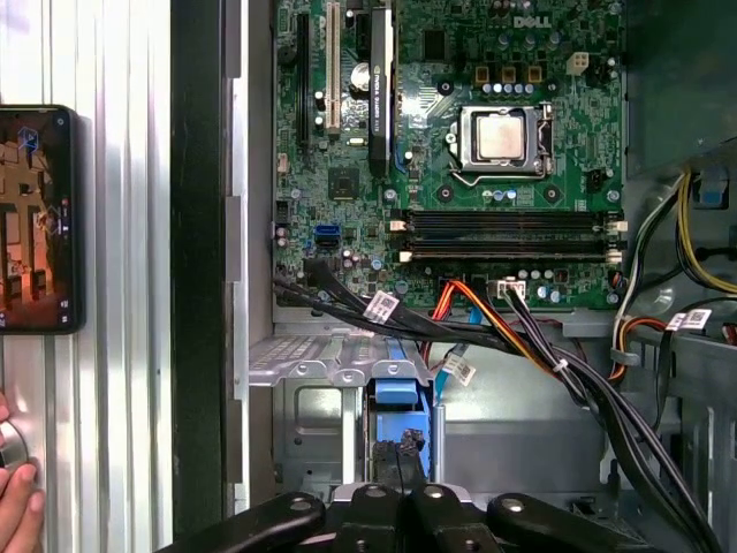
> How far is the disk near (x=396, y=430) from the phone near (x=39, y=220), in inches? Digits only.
12.1
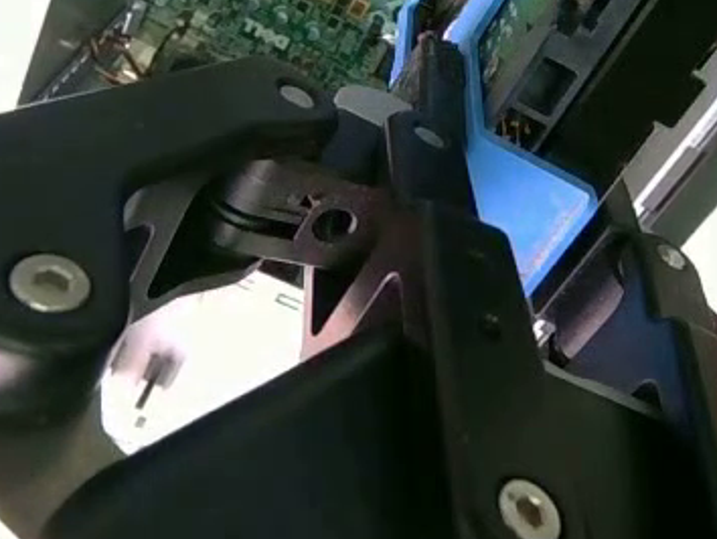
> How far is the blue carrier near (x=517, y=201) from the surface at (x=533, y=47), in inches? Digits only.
1.0
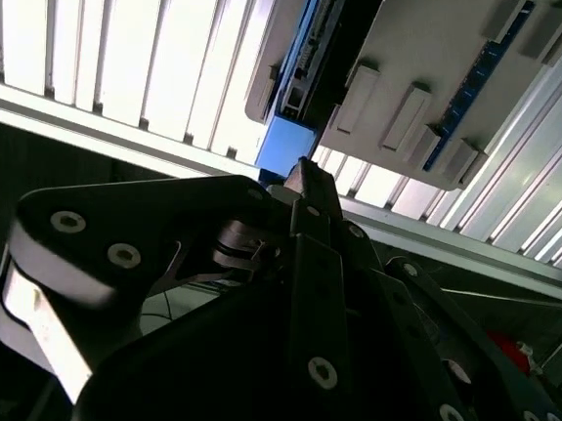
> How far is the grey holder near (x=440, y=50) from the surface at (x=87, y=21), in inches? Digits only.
10.6
